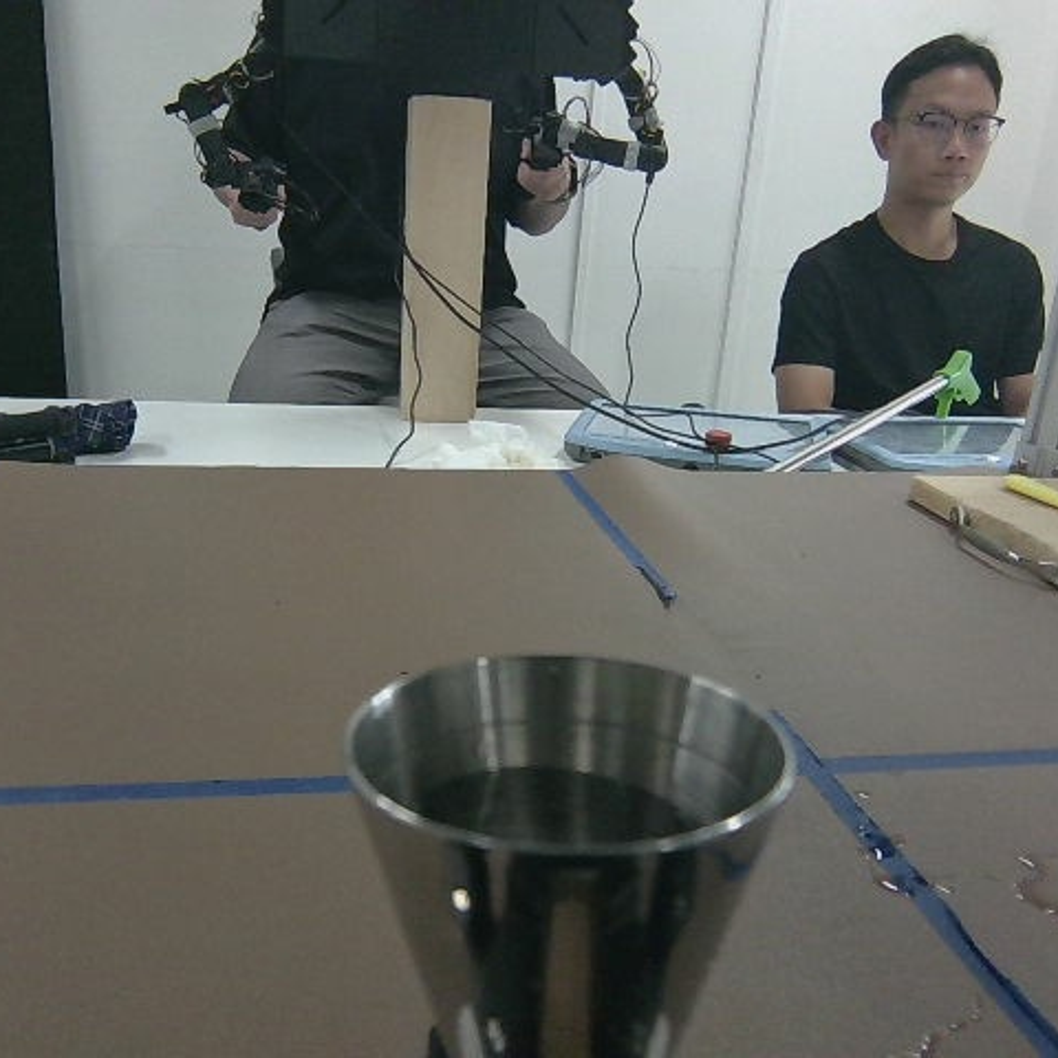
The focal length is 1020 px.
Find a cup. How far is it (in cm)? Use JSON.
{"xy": [567, 814], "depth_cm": 14.3}
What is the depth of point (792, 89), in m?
2.553
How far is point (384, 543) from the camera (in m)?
0.584
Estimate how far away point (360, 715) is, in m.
0.156
